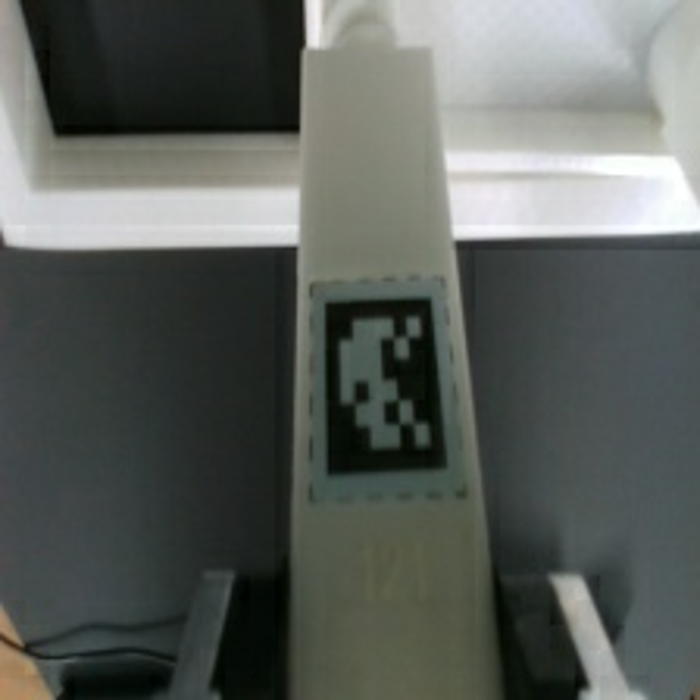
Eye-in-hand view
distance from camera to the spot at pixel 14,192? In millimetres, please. around 237 millimetres
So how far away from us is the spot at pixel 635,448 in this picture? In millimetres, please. around 376 millimetres
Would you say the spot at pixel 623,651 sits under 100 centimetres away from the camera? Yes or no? yes
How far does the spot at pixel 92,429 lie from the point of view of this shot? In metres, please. around 0.353 metres
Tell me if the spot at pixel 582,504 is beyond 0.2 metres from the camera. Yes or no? yes
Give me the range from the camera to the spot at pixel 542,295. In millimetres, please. around 314 millimetres
